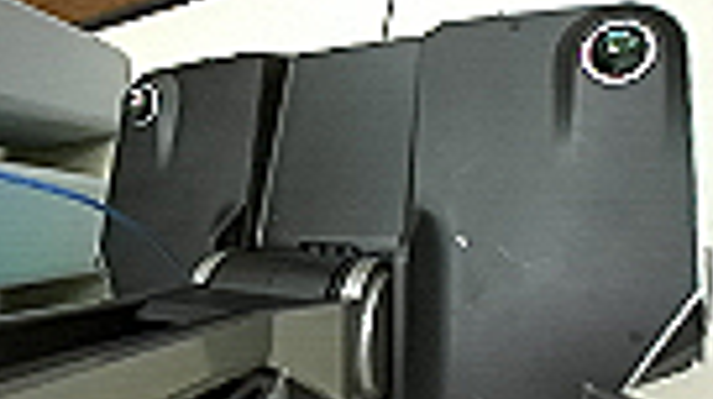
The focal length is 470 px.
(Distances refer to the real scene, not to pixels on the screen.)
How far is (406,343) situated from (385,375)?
0.114 ft

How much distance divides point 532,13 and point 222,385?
1.318 feet

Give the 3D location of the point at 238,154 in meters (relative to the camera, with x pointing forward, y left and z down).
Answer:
(0.553, 0.137, -0.052)

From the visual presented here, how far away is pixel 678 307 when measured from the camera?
0.365m

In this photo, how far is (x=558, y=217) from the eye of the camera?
0.407 meters

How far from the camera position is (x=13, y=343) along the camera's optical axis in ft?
0.779

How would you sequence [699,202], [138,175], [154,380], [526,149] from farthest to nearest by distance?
1. [138,175]
2. [526,149]
3. [699,202]
4. [154,380]

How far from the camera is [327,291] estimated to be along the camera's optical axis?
376mm

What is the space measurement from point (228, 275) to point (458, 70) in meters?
0.287

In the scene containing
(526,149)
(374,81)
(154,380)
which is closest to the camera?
(154,380)

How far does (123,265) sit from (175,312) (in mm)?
336

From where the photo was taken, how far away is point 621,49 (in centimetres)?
39.5

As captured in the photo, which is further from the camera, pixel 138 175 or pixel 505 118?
pixel 138 175

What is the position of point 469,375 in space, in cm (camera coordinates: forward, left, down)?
(42.3, -10.1, 15.7)

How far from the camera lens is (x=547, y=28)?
0.428 metres

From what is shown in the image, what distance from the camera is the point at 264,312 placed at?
306 millimetres

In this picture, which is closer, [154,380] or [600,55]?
[154,380]

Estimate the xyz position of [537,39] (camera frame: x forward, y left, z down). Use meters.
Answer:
(0.431, -0.166, -0.147)

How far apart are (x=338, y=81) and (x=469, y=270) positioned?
0.271 m

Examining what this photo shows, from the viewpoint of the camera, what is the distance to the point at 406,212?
46.6 centimetres

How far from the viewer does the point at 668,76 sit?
386 mm

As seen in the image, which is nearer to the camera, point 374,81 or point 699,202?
point 699,202

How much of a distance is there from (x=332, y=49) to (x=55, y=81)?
0.620 meters
